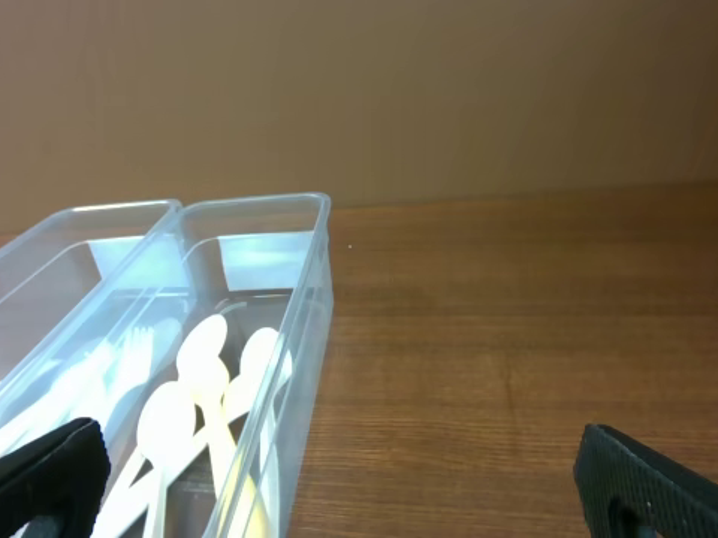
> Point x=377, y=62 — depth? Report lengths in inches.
20.7 in
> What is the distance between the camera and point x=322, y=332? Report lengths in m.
0.370 m
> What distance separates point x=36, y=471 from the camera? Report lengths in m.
0.072 m
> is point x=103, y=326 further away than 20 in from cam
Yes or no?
no
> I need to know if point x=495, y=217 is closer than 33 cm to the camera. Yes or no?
no
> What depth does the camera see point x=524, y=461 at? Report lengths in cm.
27.7 cm
